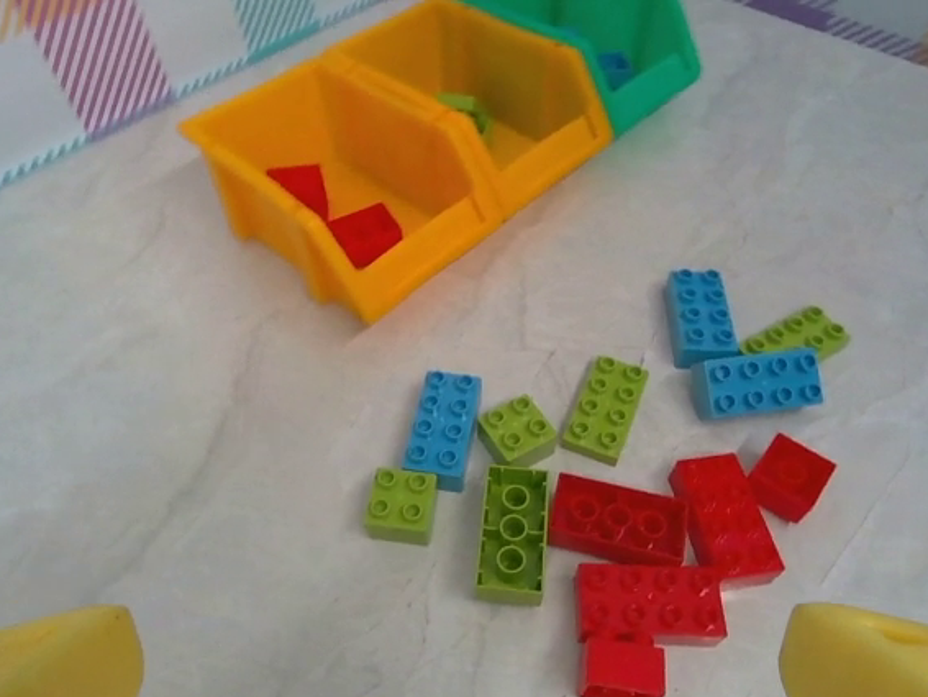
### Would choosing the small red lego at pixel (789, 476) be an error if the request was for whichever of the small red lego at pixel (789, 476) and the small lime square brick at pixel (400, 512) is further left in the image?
Yes

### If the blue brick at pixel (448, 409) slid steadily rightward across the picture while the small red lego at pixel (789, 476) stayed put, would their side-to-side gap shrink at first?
Yes

